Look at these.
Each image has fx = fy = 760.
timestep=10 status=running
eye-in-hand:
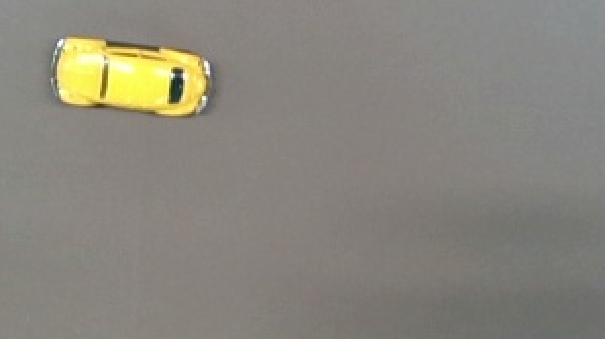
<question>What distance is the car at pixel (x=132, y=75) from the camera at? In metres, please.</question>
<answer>Around 0.52 meters.</answer>
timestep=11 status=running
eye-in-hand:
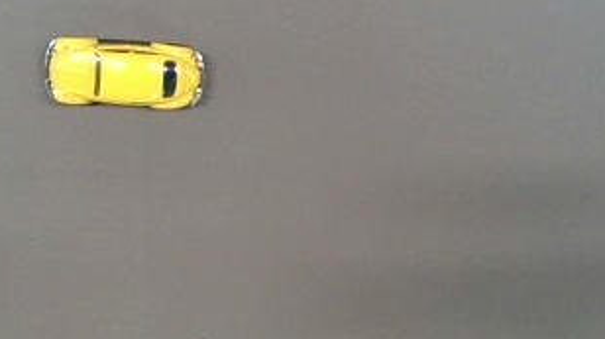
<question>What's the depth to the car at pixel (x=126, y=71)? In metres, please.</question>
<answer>Around 0.52 meters.</answer>
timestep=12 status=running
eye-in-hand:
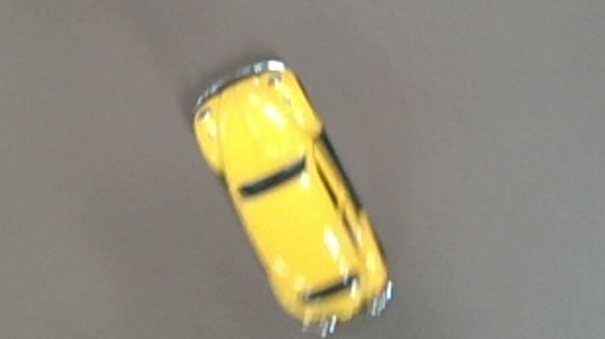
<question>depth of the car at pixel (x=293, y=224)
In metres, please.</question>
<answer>Around 0.29 meters.</answer>
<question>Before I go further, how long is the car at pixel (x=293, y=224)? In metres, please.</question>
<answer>Around 0.11 meters.</answer>
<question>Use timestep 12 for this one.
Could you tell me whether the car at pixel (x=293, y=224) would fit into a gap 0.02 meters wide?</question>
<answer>No.</answer>
